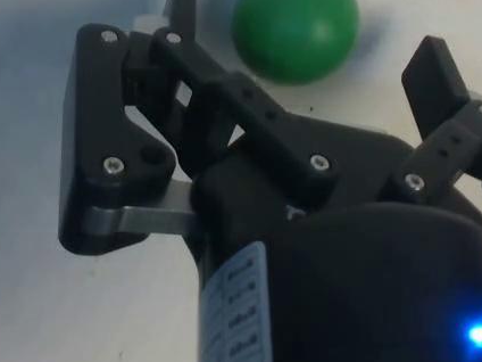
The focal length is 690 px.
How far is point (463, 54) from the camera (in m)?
0.287
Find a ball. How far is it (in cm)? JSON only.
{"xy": [296, 14], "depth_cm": 22.5}
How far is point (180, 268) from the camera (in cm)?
35.4
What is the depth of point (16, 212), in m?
0.318
